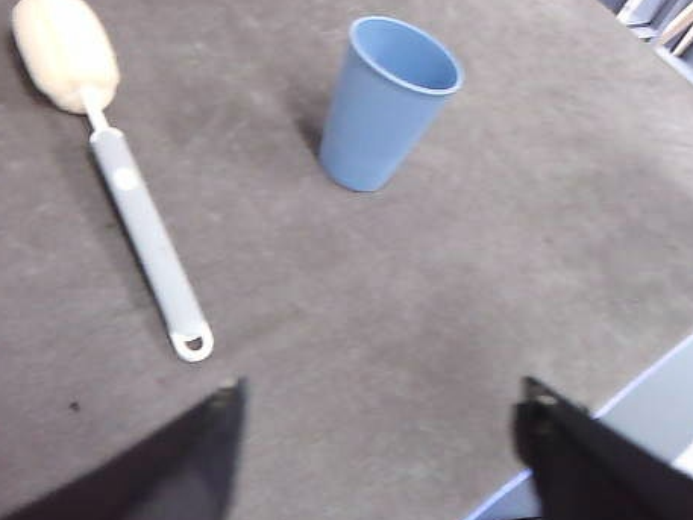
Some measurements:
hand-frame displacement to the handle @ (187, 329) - 0.107 meters to the left, 0.094 meters down, 0.233 meters forward
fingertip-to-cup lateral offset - 0.003 meters to the left
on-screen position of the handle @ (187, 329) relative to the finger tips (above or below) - above
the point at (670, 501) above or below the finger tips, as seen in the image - below
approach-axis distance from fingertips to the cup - 0.372 meters
